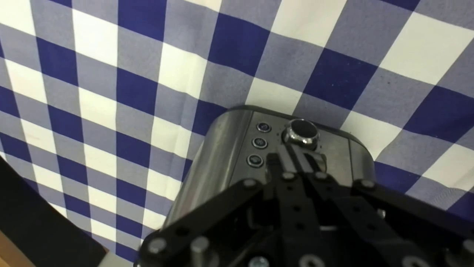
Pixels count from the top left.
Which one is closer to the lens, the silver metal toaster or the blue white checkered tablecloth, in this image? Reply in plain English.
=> Of the silver metal toaster and the blue white checkered tablecloth, the one in front from the camera's view is the silver metal toaster.
